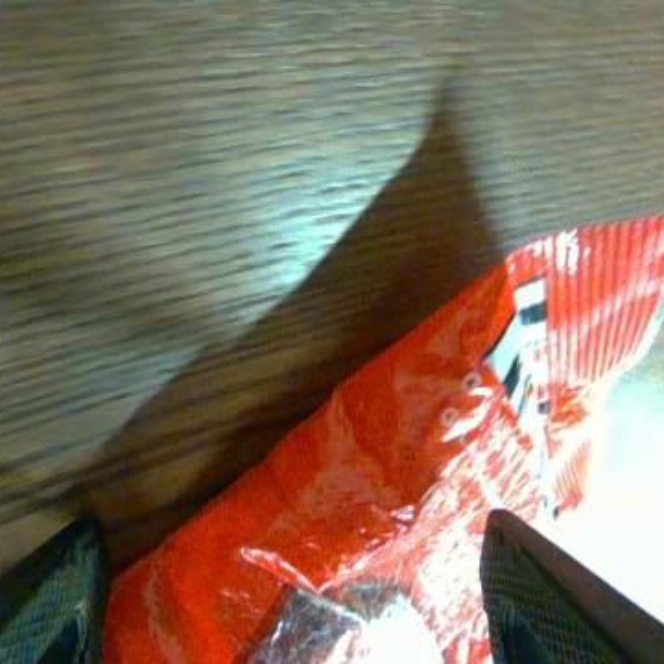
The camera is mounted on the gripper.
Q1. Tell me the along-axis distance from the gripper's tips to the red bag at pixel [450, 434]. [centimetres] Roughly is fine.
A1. 1 cm

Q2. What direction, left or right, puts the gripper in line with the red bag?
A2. right

